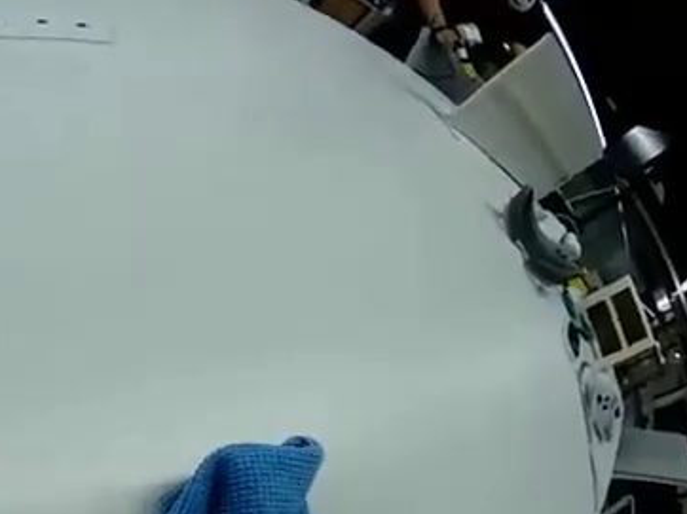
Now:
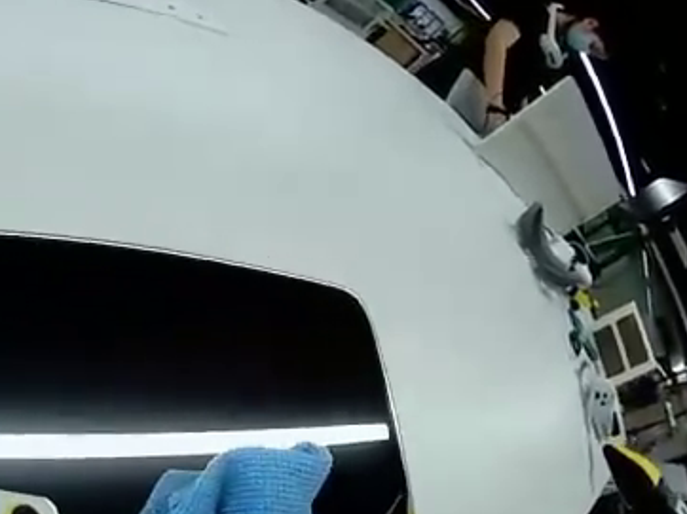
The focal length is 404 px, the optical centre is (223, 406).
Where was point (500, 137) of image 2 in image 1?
[476, 104]
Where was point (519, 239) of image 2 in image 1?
[507, 229]
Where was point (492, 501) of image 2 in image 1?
out of view
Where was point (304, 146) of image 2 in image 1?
[233, 218]
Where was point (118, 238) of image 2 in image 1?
out of view
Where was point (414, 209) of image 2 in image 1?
[396, 260]
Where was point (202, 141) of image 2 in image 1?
[56, 291]
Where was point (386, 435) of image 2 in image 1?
out of view
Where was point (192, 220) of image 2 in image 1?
[51, 501]
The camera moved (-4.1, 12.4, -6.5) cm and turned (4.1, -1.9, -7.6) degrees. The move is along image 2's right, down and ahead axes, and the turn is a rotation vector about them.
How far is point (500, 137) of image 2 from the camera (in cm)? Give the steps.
Same point in image 1: (476, 104)
Lens distortion: too large to triangulate
Estimated depth ~ 64.0 cm
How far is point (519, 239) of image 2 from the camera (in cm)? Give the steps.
Same point in image 1: (507, 229)
Lens distortion: too large to triangulate
Estimated depth ~ 56.8 cm
